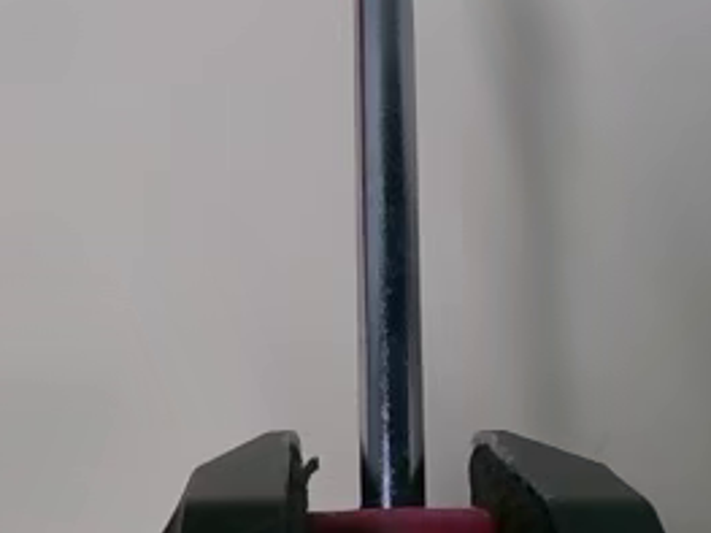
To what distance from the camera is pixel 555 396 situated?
157mm

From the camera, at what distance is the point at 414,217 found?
97mm

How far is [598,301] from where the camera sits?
16.4 cm

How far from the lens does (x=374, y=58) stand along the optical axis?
0.098 meters

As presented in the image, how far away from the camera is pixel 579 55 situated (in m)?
0.183

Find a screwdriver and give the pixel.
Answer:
[377, 144]

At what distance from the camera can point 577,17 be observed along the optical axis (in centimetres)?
18.6

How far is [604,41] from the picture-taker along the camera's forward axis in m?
0.184
